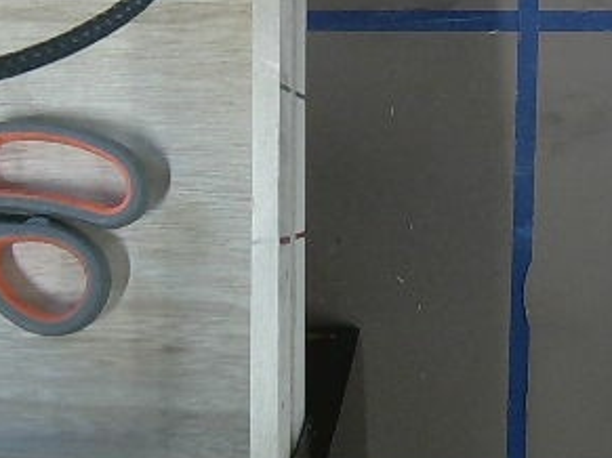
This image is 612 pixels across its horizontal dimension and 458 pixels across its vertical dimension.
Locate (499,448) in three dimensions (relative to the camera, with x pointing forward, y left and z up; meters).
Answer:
(0.502, -0.100, -0.114)

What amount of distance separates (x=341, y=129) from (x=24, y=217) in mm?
162

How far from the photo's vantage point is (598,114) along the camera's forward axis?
0.460 metres

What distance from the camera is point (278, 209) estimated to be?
0.322m

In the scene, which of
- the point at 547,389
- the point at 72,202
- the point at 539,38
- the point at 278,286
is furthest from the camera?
the point at 547,389

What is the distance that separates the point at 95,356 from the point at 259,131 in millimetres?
119

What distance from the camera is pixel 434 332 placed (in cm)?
49.4

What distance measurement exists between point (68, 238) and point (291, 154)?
91 mm

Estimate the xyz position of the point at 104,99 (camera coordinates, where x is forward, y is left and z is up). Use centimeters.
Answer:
(38.1, 7.6, 4.9)

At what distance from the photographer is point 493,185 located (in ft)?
1.556

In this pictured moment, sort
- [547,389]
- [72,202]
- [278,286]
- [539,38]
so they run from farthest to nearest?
[547,389]
[539,38]
[72,202]
[278,286]

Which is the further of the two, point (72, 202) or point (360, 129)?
point (360, 129)

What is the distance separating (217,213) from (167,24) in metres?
0.074

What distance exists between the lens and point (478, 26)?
45.9cm

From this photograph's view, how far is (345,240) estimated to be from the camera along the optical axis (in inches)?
19.28

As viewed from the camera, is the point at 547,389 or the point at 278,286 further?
the point at 547,389

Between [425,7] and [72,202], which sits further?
[425,7]

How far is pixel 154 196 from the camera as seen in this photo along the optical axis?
37.9cm

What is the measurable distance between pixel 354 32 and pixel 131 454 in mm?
217

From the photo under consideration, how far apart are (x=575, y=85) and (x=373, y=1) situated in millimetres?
106

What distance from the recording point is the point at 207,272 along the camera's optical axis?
0.378m

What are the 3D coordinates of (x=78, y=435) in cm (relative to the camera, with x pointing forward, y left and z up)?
(38.7, 8.5, -7.8)

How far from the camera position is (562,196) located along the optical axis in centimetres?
47.1
